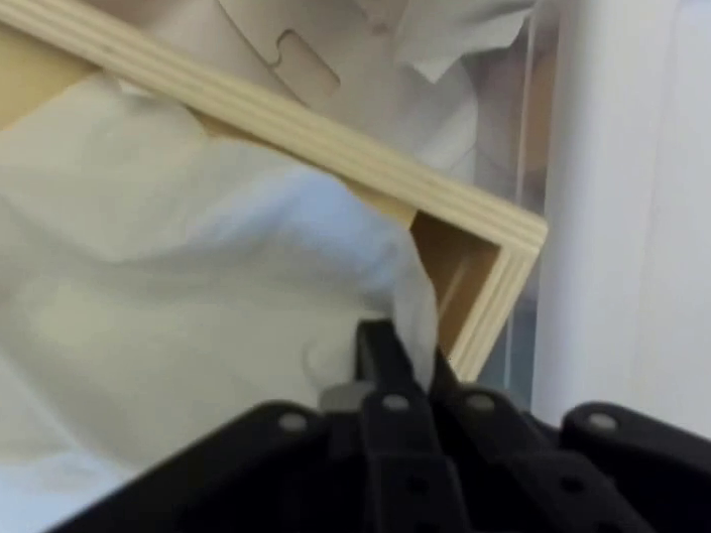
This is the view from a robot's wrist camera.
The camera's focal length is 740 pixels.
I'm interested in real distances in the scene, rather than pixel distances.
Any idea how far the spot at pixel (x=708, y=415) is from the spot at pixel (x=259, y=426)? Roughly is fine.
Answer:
7 inches.
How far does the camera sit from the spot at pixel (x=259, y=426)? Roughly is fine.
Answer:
5 inches.
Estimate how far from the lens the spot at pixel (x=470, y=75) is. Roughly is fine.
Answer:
12 inches.
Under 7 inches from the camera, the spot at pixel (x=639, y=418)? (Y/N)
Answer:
Y.
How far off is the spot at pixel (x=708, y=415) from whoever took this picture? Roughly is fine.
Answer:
10 inches.
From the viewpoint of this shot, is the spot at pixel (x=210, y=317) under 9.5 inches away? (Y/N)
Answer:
Y.
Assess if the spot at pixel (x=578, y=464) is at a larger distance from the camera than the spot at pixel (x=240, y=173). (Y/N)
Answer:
N.
